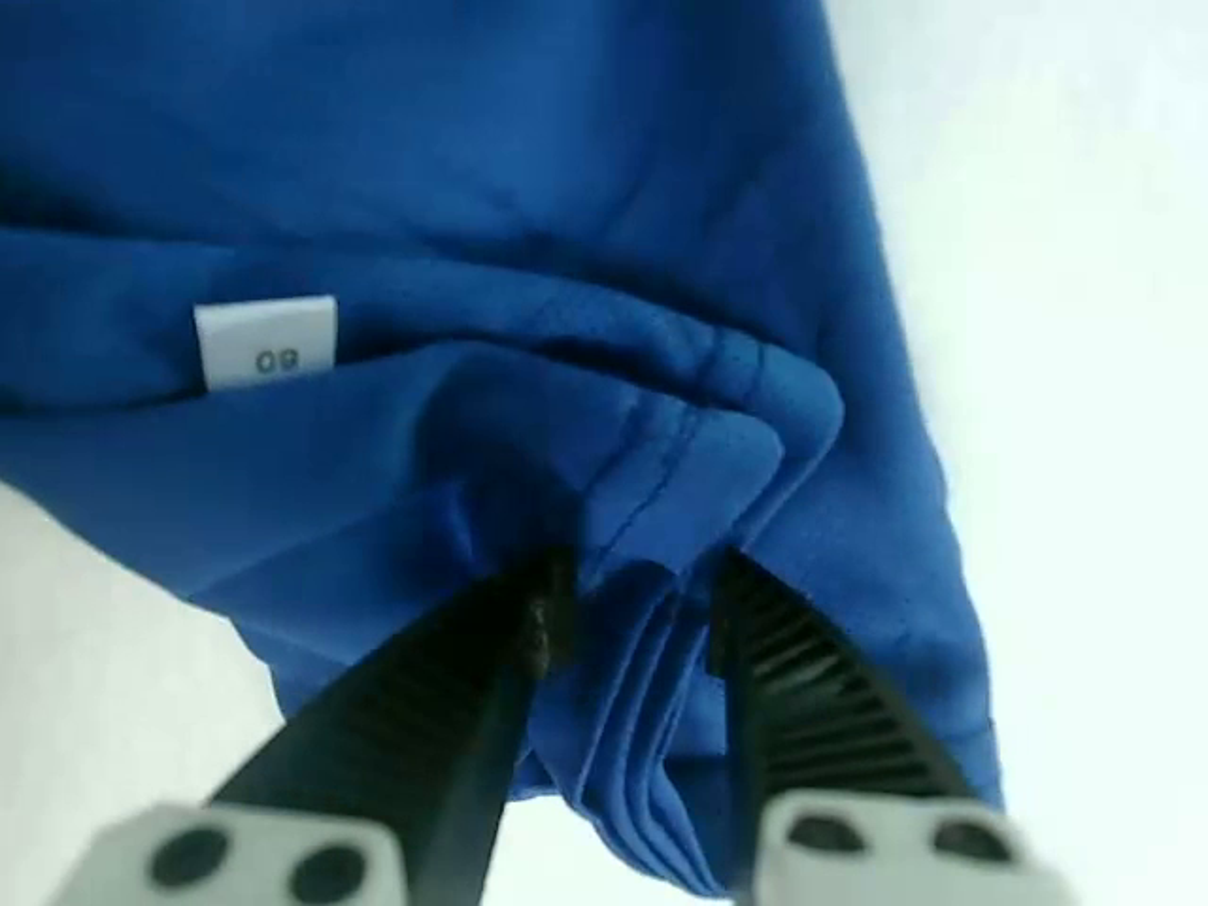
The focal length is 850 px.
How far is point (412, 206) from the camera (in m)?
0.127
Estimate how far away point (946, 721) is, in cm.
15.7
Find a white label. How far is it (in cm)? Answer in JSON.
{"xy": [267, 344], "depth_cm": 12.7}
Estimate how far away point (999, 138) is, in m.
0.132
